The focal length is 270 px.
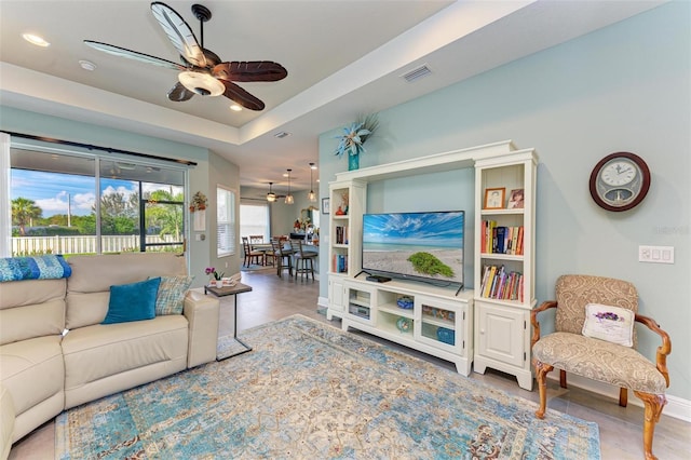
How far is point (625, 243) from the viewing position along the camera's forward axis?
2.06 m

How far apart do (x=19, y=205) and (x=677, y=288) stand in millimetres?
6837

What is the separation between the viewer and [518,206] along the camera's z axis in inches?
92.8

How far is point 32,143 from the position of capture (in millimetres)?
3617

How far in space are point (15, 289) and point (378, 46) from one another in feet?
12.2

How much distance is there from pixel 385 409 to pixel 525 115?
2.76 m

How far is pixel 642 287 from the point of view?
1.99 metres

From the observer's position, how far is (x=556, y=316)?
218 centimetres

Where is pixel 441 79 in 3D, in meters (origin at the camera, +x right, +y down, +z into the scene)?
(0.98, -1.55, 2.79)

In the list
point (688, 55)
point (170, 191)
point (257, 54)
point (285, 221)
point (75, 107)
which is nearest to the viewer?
point (688, 55)

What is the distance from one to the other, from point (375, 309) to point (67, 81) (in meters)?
4.72

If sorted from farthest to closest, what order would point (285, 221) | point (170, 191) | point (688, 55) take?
point (285, 221) > point (170, 191) > point (688, 55)

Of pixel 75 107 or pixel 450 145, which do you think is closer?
pixel 450 145

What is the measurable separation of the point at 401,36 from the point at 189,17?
1904 mm

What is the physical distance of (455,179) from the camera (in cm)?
293

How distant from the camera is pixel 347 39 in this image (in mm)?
2631

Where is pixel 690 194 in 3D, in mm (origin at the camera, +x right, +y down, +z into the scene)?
(2344, -238, 1843)

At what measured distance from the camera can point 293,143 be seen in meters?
4.94

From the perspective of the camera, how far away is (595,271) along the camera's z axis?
217 cm

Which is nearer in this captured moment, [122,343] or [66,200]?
[122,343]

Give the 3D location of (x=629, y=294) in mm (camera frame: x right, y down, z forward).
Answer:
(2037, 460, 1941)

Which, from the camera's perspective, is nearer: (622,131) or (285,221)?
(622,131)

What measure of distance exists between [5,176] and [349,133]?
14.0ft
